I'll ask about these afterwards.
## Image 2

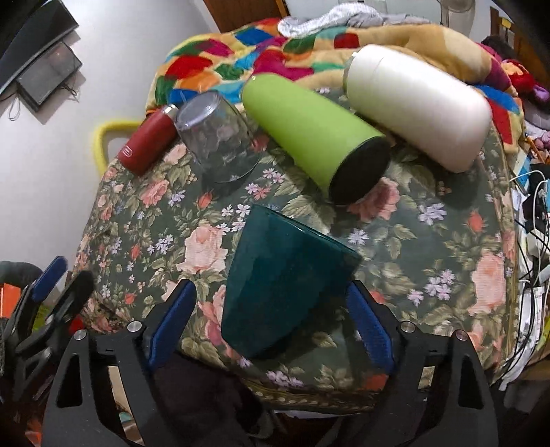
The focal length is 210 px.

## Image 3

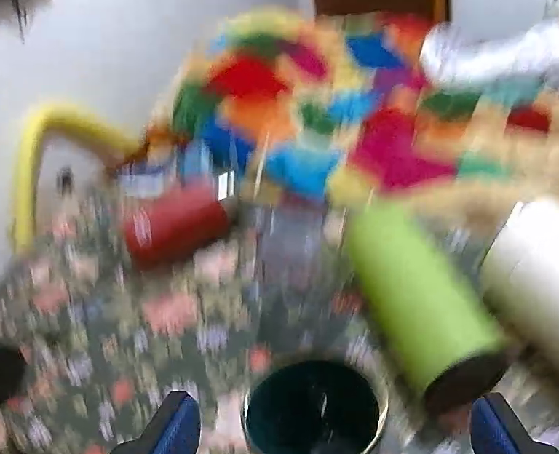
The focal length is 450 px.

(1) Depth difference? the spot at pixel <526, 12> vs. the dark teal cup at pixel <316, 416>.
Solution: By about 55.4 inches.
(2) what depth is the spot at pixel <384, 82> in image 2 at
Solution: It's 4.9 inches away.
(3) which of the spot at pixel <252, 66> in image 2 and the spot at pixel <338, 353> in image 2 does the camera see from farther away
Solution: The spot at pixel <252, 66> in image 2.
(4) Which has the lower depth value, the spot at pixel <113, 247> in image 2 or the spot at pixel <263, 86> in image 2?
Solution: The spot at pixel <263, 86> in image 2 sits closer.
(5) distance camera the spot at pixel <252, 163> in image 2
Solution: About 8.5 inches from the camera.
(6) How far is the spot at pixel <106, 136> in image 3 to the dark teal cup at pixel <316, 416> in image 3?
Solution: I'd say 57.9 inches.
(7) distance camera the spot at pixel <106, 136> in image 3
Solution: Close to 59.0 inches.
